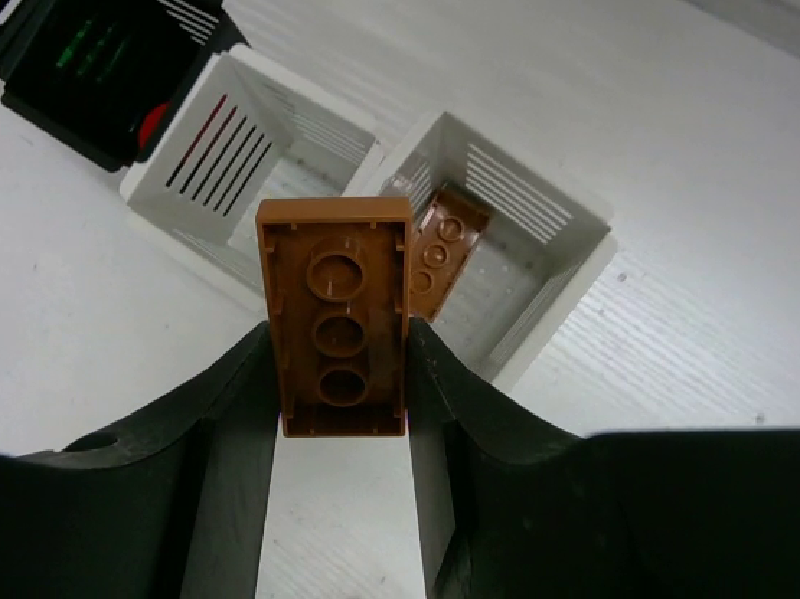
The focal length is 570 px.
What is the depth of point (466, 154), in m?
0.238
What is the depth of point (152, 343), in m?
0.332
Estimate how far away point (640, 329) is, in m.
0.291
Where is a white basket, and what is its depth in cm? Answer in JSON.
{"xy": [257, 134], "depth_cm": 29.1}
